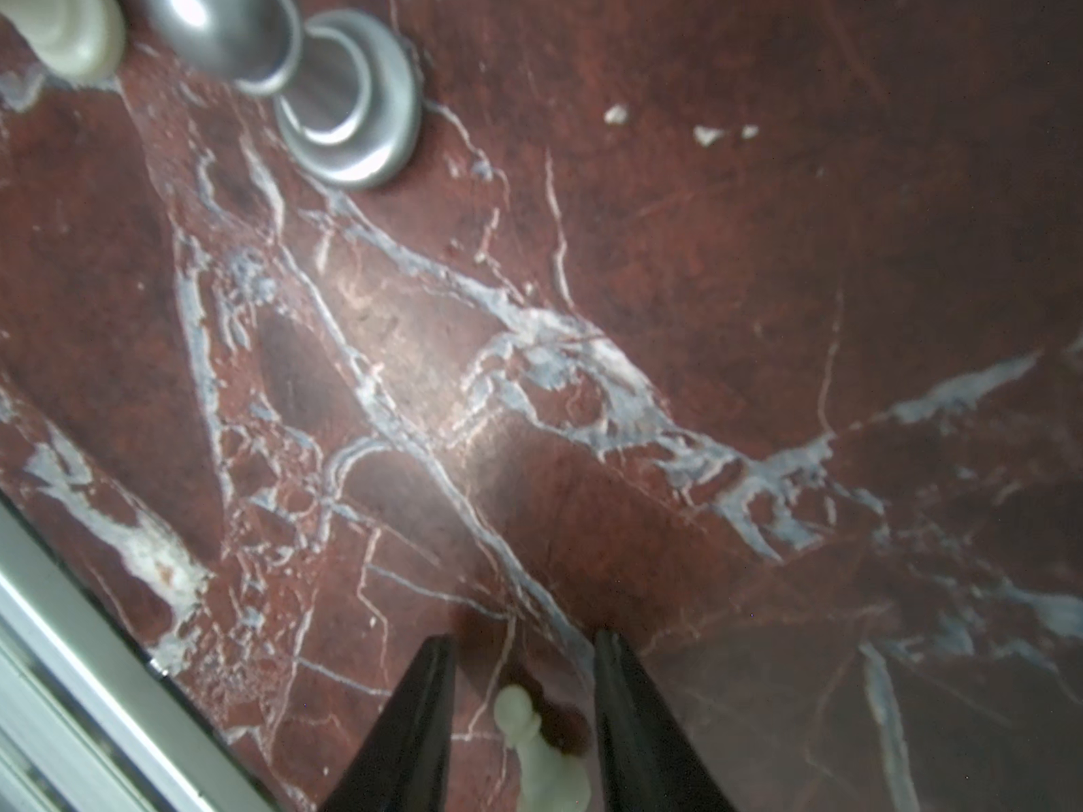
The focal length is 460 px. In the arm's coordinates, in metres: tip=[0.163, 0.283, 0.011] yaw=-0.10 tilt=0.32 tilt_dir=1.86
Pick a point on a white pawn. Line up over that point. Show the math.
White pawn: at (538, 744)
Going straight down, the gripper lands at: (526, 642)
Error right in the image ~ 0.003 m
Error up in the image ~ -0.024 m
Image right, in the arm's axes = (cos(yaw), sin(yaw)) = (cos(-0.10), sin(-0.10)) = (0.995, -0.100)
Image up, in the arm's axes = (-sin(yaw), cos(yaw)) = (0.100, 0.995)
Move = error right * image right + error up * image up = 0.003 * (0.995, -0.100) + (-0.024) * (0.100, 0.995) = (0.001, -0.024) m
New position = tip + move = (0.163, 0.283) + (0.001, -0.024) = (0.164, 0.259) m
Length of the move = sqrt(0.001**2 + (-0.024)**2) = 0.024 m
Already lined up (within 0.02 m)? 0.024 >= 0.02, so no
